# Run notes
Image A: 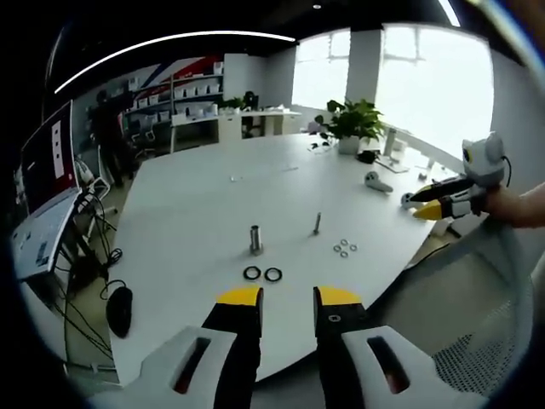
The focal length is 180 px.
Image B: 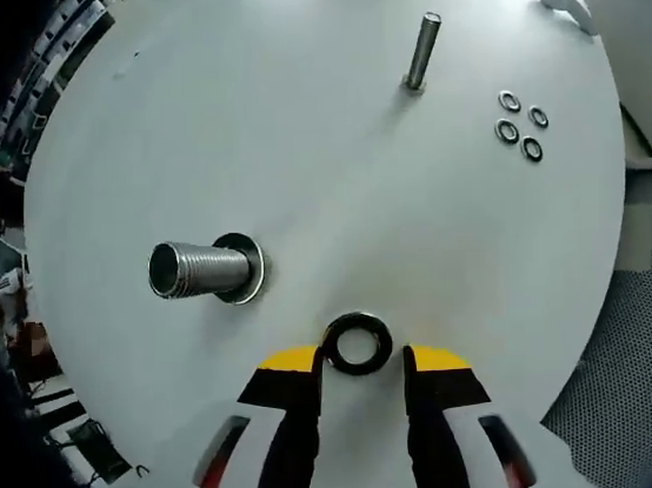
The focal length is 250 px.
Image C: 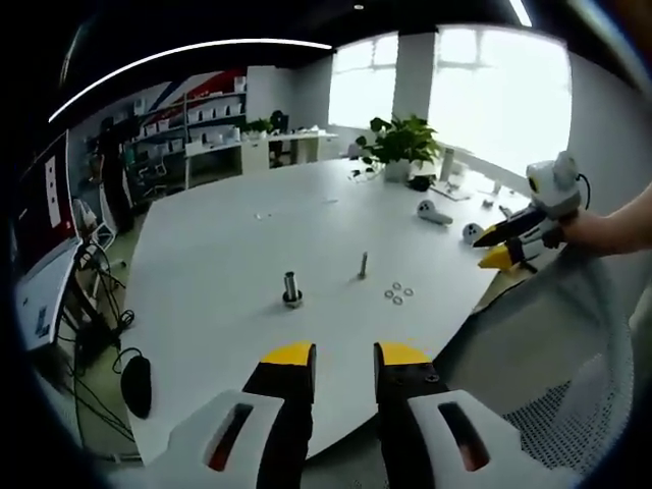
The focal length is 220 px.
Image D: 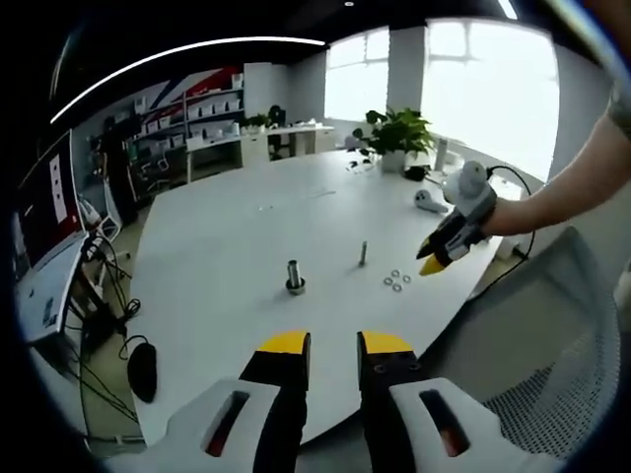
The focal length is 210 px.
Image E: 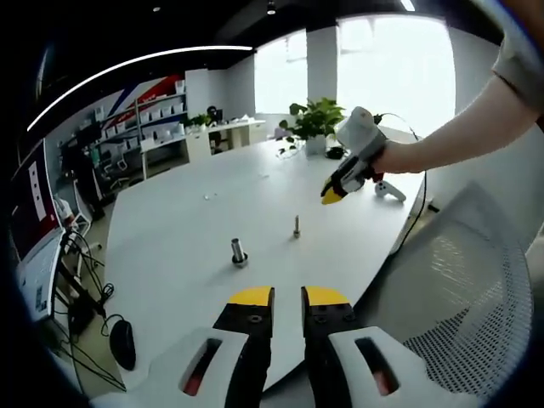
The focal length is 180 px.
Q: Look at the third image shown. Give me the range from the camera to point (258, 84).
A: 3764 millimetres.
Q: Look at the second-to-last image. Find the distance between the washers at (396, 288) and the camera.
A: 373 millimetres.
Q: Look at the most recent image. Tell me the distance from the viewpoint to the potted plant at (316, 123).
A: 952 millimetres.
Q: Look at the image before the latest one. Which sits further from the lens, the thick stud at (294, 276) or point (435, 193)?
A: Point (435, 193).
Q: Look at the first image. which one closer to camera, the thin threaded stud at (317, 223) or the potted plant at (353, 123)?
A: The thin threaded stud.
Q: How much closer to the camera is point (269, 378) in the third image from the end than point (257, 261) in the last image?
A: 311 millimetres.
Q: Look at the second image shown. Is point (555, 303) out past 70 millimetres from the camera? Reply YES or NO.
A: YES.
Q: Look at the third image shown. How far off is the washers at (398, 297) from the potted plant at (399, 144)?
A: 779 millimetres.
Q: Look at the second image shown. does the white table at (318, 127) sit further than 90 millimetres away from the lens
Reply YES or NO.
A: YES.
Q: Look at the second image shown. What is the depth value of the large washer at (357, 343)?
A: 119 millimetres.
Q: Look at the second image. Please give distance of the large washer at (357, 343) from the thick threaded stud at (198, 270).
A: 83 millimetres.
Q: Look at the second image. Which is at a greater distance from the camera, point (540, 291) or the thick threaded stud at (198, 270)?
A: Point (540, 291).
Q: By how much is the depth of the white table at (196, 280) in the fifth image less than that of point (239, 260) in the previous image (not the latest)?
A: 98 millimetres.
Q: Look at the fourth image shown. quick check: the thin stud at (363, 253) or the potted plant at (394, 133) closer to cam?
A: The thin stud.
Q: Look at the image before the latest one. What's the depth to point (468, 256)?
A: 450 millimetres.
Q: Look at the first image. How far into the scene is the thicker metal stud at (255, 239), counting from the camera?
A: 341 millimetres.
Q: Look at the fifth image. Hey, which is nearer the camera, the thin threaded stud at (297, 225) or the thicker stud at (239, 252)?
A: The thicker stud.
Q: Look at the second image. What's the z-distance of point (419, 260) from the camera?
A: 118 millimetres.
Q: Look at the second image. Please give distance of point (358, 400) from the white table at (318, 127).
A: 154 millimetres.
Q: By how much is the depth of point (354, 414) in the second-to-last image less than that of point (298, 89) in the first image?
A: 3393 millimetres.
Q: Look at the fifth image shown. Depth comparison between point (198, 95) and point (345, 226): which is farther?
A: Point (198, 95).
